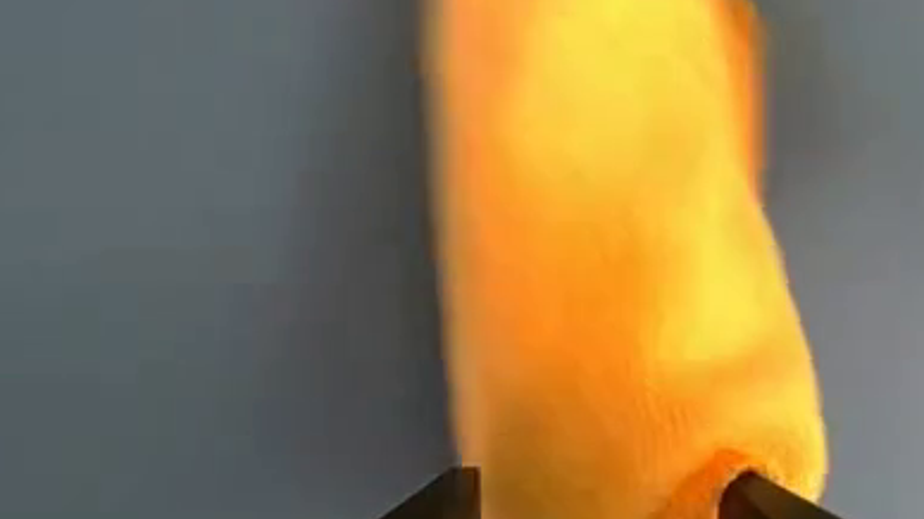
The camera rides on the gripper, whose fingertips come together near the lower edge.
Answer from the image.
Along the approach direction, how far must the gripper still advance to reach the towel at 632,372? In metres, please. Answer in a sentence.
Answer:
Ignoring sideways offset, the towel at 632,372 is ahead of the fingertips along the gripper's pointing direction by 0.020 metres.
